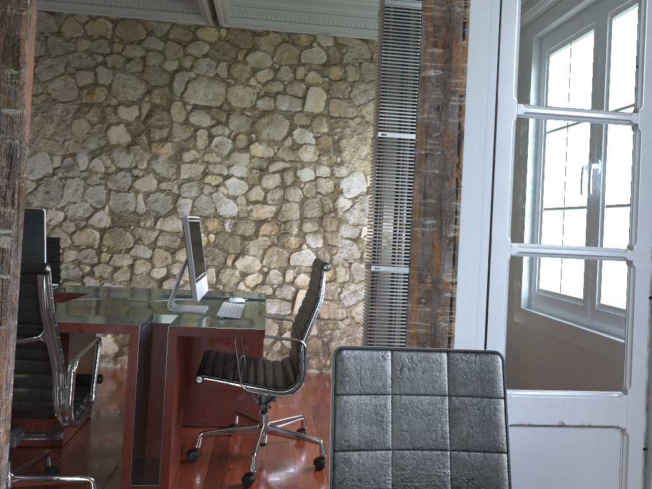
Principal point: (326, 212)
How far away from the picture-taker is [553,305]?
1.75m

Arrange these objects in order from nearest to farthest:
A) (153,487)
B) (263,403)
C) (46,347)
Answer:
(46,347)
(153,487)
(263,403)

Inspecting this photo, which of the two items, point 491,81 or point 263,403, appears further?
point 263,403

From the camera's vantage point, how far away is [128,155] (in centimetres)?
449

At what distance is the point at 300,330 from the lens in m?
2.79

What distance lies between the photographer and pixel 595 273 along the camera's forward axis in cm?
177

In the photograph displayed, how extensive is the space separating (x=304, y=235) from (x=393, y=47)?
9.93 ft

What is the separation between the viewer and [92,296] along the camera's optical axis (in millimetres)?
3216

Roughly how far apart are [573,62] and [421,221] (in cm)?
71

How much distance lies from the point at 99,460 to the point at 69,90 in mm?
2903

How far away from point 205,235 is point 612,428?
3.38 m

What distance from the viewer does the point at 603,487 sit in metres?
1.76

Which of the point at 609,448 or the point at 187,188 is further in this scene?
the point at 187,188

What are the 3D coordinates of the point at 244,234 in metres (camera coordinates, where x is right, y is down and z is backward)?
(-0.66, 0.18, -4.58)

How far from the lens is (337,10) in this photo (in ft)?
15.1

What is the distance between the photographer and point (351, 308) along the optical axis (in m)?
4.66

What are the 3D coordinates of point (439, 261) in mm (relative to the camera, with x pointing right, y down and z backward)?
(342, 146, -1696)

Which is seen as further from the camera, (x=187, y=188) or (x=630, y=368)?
(x=187, y=188)

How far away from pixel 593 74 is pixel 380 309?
100cm

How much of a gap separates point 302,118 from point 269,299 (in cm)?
151

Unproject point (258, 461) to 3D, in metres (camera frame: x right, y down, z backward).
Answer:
(-0.34, 1.25, -2.85)

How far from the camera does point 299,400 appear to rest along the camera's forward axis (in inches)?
153

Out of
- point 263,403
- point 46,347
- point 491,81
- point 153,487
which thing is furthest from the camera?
point 263,403
